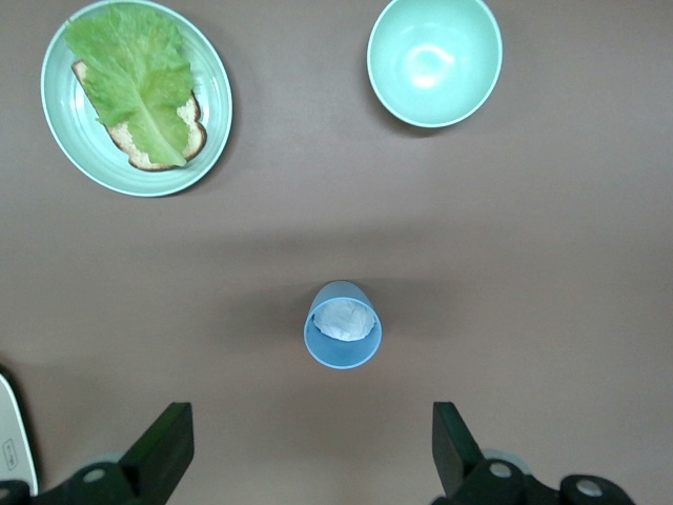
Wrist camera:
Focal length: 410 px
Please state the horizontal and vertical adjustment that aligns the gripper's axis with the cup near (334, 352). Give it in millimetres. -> right 4 mm, down 69 mm
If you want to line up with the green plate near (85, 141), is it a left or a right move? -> left
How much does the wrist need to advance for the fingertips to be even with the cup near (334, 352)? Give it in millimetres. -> 282 mm
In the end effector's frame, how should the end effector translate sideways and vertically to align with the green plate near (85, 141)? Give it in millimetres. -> left 276 mm, up 166 mm
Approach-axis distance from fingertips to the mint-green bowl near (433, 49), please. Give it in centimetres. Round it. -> 31 cm
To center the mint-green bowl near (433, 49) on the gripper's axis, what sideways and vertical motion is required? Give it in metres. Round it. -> right 0.11 m, up 0.26 m
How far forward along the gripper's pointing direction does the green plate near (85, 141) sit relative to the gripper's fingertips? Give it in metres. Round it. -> 0.30 m
